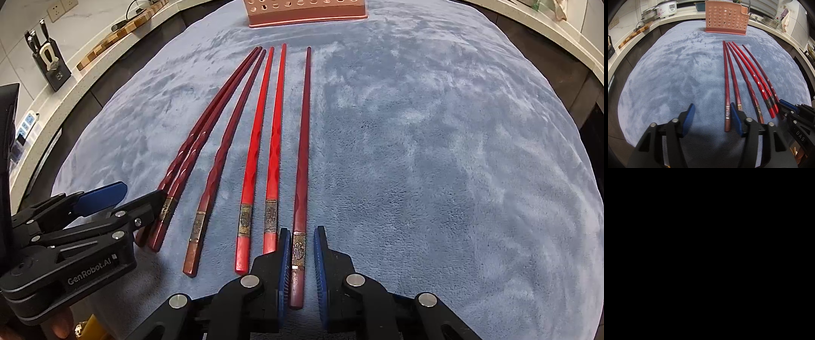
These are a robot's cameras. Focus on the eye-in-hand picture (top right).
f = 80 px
(1) Order the pink perforated utensil basket near [726, 18] and the blue-grey cloth near [666, 77] by distance to the camera: which is closest?
Solution: Pretty sure it's the blue-grey cloth.
(2) For the point at [682, 44] and the point at [692, 32], whose distance to the camera is larger?
Solution: I think the point at [692, 32].
(3) What is the depth value of the point at [687, 143]?
Solution: The point at [687, 143] sits about 8.5 cm away.
(4) Okay, how far behind the point at [645, 70] does the point at [675, 25] sit?
Solution: The point at [675, 25] sits 26.5 cm further back.
(5) If I'm looking through this camera, how far away is the point at [755, 110]?
Solution: It's 11.4 cm away.
(6) Let me know the depth of the point at [685, 63].
Solution: It's 16.3 cm away.
(7) Estimate the true distance between the point at [682, 44] and the point at [692, 32].
Solution: Estimated: 11.7 cm.
